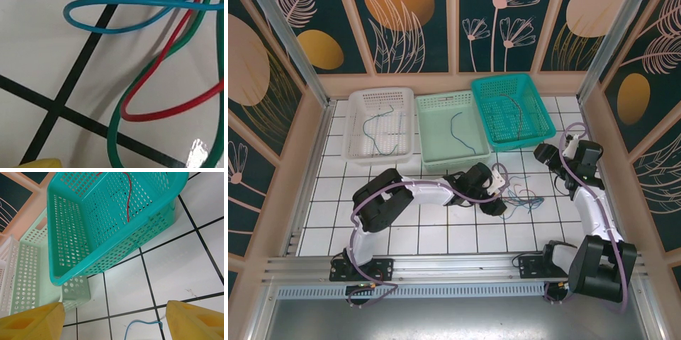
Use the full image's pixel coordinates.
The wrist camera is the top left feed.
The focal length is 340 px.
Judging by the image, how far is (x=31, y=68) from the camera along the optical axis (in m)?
0.122

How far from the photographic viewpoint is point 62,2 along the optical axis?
0.130 m

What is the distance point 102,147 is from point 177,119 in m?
0.030

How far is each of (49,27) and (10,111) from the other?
0.032 m

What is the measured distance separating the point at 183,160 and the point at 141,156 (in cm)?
1.6

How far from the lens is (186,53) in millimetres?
137

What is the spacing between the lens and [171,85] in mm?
133

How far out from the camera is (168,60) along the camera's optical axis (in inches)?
5.31

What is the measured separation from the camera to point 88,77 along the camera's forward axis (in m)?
0.126

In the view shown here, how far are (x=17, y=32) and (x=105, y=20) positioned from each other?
32 millimetres

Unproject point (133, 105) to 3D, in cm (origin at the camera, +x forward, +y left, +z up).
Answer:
(12.8, -0.8, -0.8)

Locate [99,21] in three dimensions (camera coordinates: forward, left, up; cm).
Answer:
(13.1, 0.5, 2.4)

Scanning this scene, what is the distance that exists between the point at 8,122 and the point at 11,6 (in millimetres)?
41

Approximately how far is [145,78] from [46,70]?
3.6 centimetres

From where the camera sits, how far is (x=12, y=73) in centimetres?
12.1

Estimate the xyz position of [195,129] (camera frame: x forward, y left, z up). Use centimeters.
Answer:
(13.1, -3.3, -1.8)

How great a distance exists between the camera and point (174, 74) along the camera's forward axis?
0.134 metres

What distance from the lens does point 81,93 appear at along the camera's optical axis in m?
0.124
